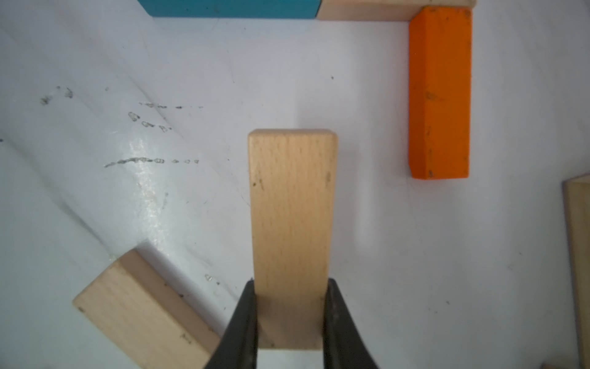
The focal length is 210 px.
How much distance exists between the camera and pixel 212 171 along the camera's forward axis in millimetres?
117

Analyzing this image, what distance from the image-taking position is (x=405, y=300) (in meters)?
0.137

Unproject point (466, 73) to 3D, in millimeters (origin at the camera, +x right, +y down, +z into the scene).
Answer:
(102, -55, 118)

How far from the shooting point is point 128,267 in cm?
10.4

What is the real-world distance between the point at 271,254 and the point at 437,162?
108 millimetres

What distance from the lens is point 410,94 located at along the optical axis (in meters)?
0.125

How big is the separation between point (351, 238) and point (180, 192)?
105 millimetres

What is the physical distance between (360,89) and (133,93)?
0.417 feet

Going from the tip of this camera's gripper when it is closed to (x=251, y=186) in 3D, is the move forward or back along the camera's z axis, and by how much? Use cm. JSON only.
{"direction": "back", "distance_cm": 2.4}

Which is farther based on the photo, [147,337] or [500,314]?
[500,314]

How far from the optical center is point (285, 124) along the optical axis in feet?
0.393

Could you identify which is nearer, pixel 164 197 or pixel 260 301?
pixel 260 301

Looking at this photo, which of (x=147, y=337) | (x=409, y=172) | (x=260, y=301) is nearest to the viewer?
(x=260, y=301)

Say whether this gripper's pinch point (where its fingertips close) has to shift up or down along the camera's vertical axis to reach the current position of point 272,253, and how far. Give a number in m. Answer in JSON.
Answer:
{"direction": "up", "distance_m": 0.024}

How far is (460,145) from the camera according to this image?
0.120 meters

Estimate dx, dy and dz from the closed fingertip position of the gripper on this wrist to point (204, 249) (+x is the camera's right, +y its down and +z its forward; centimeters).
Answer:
(-4.9, -1.1, 2.4)

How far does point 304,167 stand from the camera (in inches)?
2.74

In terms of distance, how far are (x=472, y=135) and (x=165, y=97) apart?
0.625ft

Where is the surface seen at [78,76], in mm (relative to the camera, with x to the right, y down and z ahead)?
(-108, -49, 106)

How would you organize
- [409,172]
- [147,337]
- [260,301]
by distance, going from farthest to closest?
[409,172] > [147,337] > [260,301]

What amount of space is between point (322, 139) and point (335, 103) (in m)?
0.064

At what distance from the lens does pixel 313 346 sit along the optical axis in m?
0.086

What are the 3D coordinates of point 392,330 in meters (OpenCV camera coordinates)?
(0.070, 0.095, 0.137)

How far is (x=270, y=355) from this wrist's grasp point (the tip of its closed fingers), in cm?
6.3

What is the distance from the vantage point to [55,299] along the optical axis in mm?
112

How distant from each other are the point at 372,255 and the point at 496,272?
94 millimetres

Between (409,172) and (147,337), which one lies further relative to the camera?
(409,172)
